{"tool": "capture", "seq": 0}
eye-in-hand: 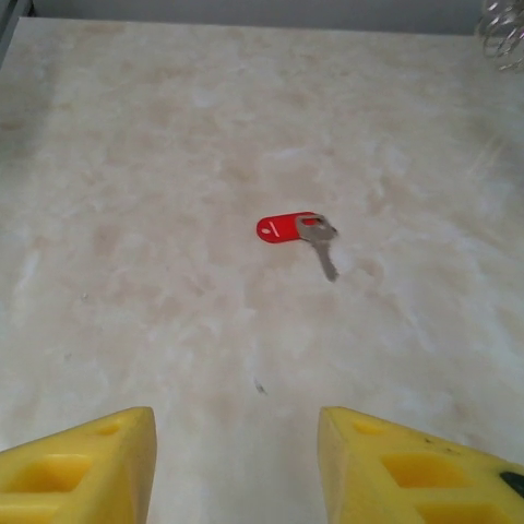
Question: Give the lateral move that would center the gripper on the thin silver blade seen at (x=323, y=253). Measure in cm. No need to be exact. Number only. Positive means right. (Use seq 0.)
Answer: +6

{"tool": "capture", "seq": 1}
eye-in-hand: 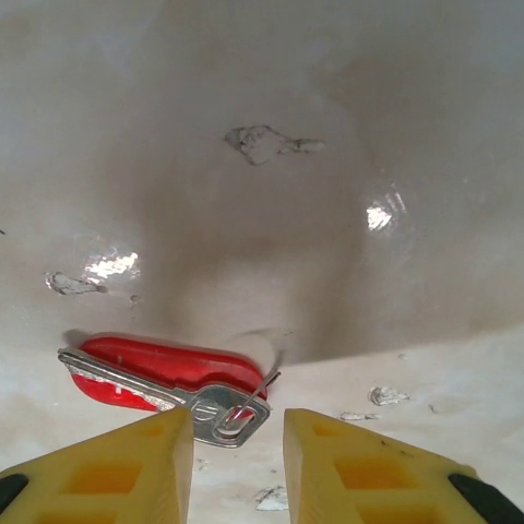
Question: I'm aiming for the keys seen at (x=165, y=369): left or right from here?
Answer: left

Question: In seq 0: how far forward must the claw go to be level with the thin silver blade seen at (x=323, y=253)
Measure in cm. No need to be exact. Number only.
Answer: 18

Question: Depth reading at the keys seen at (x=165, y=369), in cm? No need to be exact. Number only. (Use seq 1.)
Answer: 10

